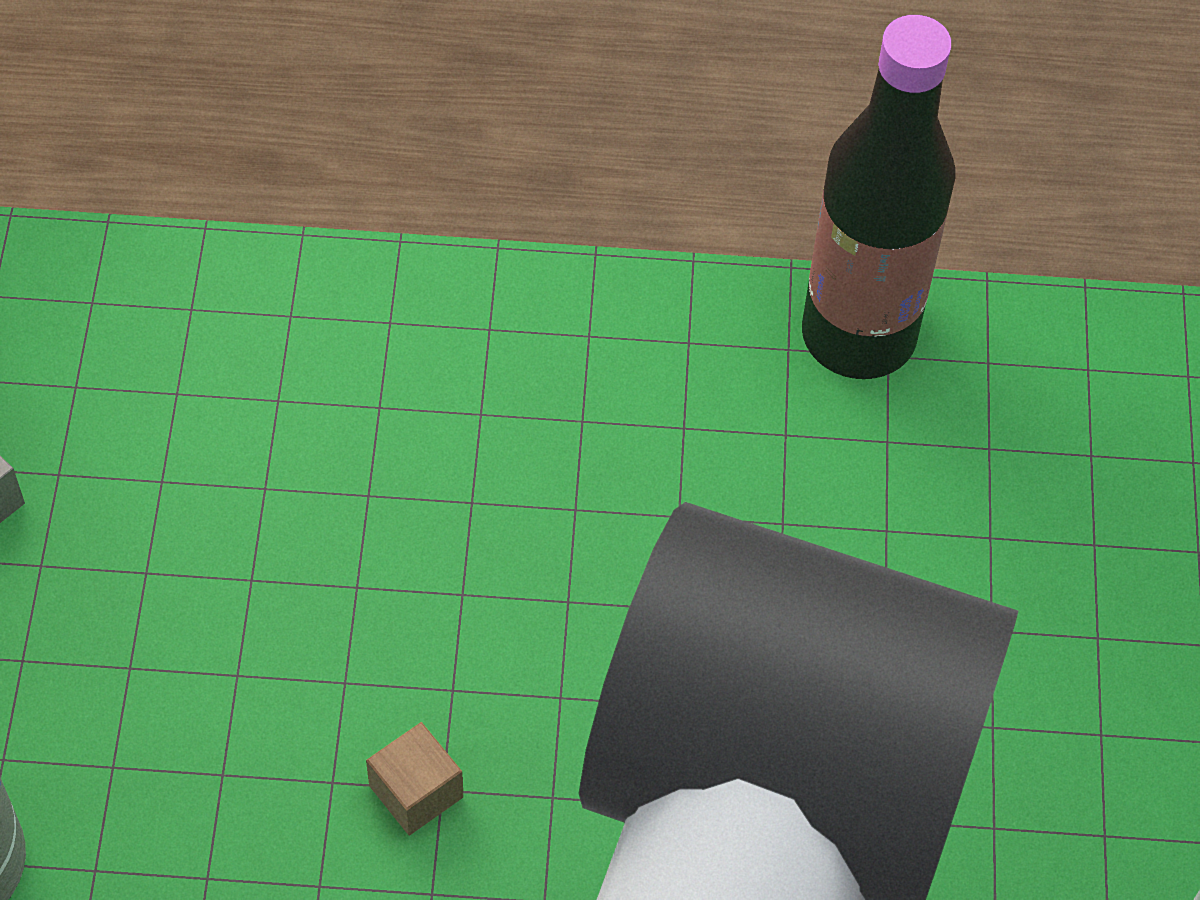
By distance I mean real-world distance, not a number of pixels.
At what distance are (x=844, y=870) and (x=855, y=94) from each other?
1.921 meters

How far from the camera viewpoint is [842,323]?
51.66 inches

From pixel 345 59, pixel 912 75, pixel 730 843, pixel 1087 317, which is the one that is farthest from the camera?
pixel 345 59

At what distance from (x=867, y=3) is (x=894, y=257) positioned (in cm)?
147.8

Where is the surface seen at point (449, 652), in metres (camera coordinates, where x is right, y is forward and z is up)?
(-0.072, 1.265, -0.096)

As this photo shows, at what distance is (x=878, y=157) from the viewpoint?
1.212 m

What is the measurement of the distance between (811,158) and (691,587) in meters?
1.846

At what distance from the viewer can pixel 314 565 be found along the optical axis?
1.287 m

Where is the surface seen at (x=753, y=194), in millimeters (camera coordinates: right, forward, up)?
(148, 2559, 246)

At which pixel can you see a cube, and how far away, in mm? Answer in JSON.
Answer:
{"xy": [415, 778], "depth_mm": 1198}

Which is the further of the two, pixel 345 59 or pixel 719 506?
pixel 345 59

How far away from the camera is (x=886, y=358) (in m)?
1.336

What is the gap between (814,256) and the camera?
4.279ft

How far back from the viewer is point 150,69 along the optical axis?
2618 millimetres

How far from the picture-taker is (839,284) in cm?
128.8

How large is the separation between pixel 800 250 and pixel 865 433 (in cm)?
120.9

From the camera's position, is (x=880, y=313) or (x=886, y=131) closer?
(x=886, y=131)

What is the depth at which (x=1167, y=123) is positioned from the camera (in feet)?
8.580
